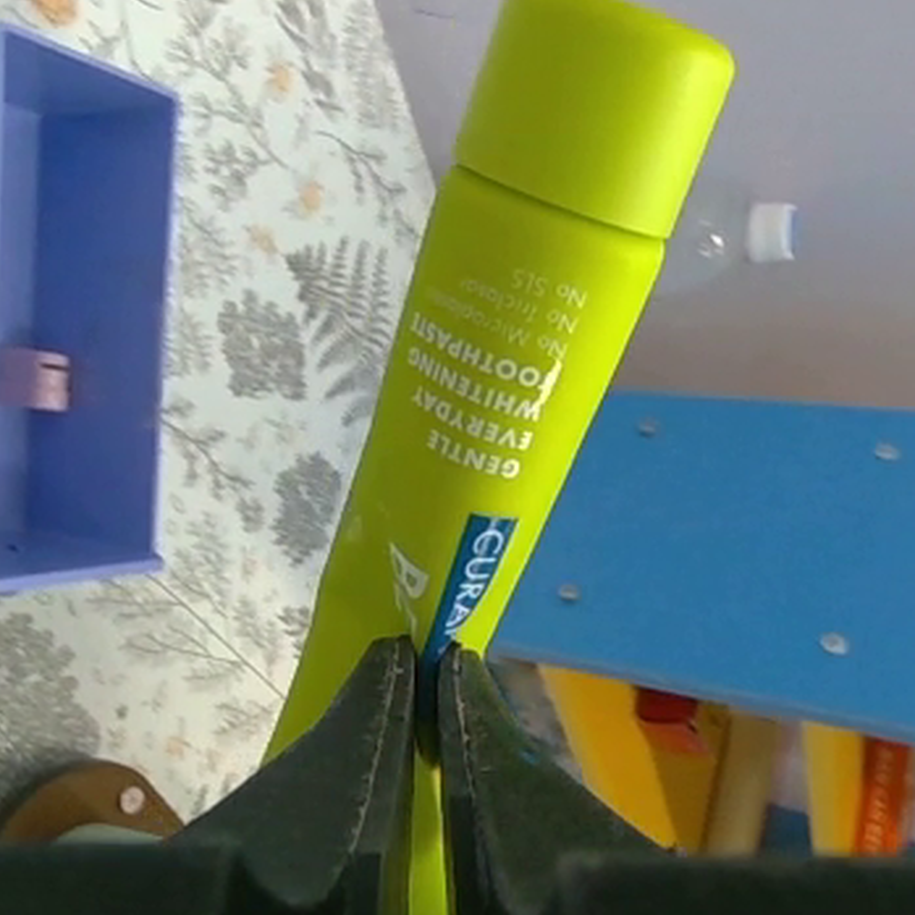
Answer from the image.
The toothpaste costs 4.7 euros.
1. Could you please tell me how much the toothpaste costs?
The toothpaste costs 4.7 euros.
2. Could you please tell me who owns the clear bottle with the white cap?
The photo can't show that
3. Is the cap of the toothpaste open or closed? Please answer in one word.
Closed
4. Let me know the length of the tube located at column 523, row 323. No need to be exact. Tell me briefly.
About 3in.
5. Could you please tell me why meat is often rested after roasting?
Resting lets the juices redistribute, so the meat stays moist when it is sliced.
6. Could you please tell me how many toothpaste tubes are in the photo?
Just one
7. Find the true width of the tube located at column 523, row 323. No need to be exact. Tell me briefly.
That'd be about 1in.
